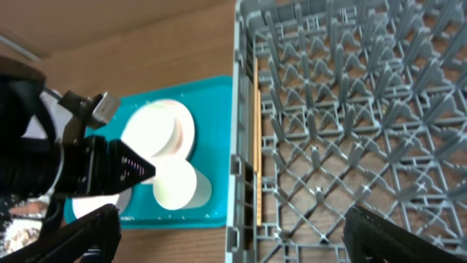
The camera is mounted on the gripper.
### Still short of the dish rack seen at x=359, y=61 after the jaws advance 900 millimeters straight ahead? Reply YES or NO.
NO

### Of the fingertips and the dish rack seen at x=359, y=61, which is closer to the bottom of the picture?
the fingertips

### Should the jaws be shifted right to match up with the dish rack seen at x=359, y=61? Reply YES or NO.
YES

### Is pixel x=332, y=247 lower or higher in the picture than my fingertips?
lower

